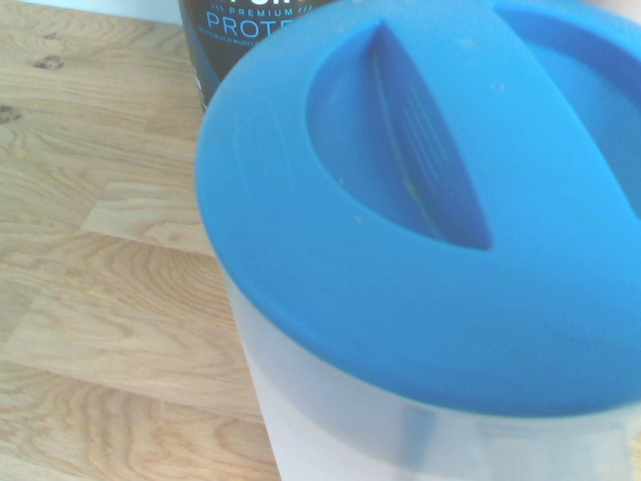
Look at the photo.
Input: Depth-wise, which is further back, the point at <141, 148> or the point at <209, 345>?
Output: the point at <141, 148>
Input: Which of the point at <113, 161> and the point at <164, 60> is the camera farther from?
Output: the point at <164, 60>
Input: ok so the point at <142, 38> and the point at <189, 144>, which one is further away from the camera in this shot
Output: the point at <142, 38>
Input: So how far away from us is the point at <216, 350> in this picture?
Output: 35.1 cm
